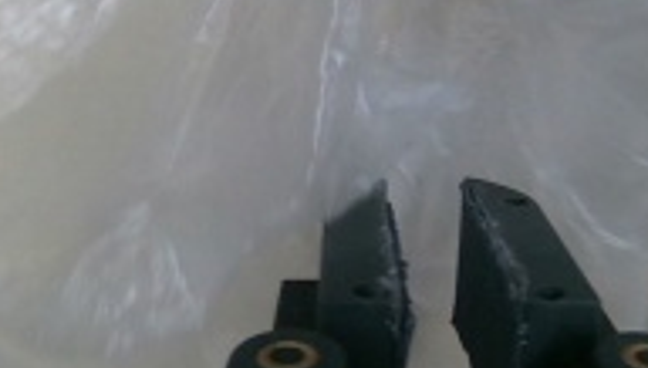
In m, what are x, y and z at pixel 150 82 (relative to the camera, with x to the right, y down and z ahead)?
(-0.039, -0.023, 0.167)

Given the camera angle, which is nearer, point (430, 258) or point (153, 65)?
point (430, 258)

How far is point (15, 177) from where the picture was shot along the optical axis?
0.165m

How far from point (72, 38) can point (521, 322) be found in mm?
128

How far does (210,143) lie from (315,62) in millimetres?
29

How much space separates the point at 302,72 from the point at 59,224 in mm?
62

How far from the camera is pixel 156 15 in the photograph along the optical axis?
0.169 metres

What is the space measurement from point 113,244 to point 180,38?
0.048m

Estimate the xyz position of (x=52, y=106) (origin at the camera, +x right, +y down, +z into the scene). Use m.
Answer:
(-0.060, -0.017, 0.167)

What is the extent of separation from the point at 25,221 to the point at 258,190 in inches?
2.08

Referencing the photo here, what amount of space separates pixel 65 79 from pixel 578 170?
114mm

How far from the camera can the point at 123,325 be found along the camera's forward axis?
0.150 metres

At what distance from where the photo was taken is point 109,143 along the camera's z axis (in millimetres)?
166

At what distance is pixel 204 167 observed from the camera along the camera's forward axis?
160 mm

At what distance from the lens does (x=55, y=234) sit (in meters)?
0.161

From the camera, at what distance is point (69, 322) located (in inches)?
5.97

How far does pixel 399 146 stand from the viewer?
0.148 meters

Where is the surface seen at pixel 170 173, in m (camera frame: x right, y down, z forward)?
(-0.033, -0.002, 0.162)

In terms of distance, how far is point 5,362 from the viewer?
0.147m
